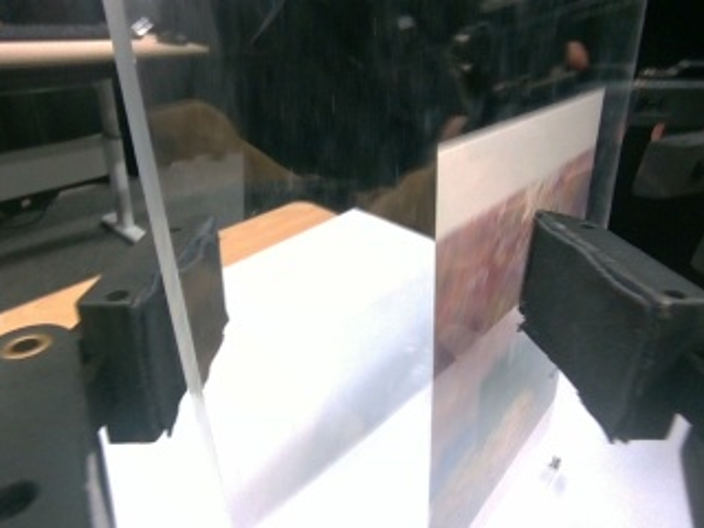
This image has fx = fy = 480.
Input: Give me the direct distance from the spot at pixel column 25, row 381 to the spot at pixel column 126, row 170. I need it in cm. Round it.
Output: 186 cm
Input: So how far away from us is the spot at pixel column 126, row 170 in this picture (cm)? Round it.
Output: 171 cm
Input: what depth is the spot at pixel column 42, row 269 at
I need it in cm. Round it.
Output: 161 cm
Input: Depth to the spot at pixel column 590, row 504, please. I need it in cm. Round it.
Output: 31 cm
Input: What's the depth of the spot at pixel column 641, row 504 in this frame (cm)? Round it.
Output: 31 cm
